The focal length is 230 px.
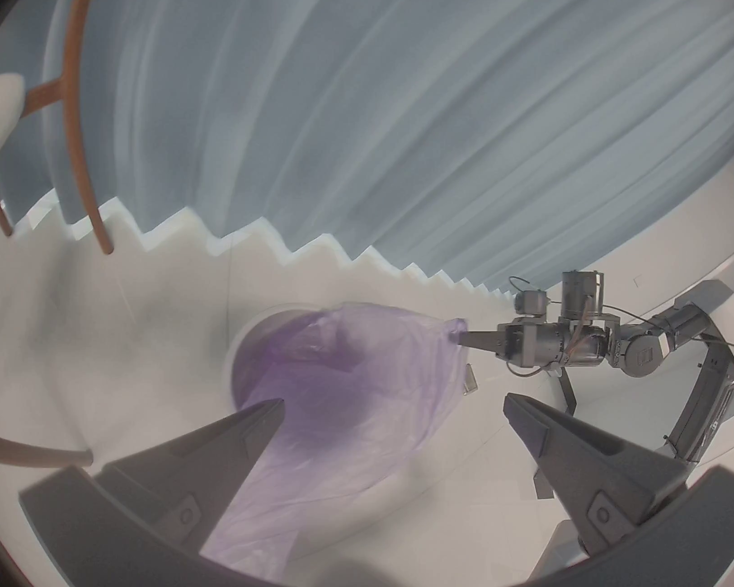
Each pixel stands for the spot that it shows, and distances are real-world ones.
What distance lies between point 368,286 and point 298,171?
17.98 inches

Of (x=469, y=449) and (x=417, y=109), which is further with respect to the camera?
(x=469, y=449)

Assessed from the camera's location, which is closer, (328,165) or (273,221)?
(328,165)

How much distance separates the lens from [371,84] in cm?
30.5

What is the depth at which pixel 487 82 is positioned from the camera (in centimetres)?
33.0

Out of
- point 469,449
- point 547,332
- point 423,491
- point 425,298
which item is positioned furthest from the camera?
point 425,298

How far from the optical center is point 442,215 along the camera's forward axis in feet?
2.220

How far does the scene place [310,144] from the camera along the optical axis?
41.3cm

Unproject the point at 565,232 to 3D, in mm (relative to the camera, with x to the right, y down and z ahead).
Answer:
(918, -282, 840)

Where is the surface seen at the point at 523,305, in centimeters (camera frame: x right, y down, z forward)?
(18.2, 1.5, 23.9)

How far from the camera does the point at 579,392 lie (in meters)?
1.378

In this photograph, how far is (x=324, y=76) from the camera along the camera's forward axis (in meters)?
0.314

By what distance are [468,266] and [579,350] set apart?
88.2 centimetres

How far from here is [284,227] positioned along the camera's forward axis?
1.831ft

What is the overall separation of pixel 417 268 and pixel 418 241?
25.2 cm

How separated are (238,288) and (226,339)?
13.2cm

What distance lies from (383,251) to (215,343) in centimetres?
59.1

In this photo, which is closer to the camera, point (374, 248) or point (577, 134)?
point (577, 134)

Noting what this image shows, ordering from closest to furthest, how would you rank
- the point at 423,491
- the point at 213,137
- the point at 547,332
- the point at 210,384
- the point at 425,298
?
the point at 547,332
the point at 213,137
the point at 210,384
the point at 423,491
the point at 425,298

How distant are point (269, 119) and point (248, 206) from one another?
0.240 m

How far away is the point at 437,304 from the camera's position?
1000mm

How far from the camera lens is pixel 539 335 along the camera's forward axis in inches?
8.51

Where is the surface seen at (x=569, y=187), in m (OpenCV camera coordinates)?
(0.701, -0.370, 0.591)
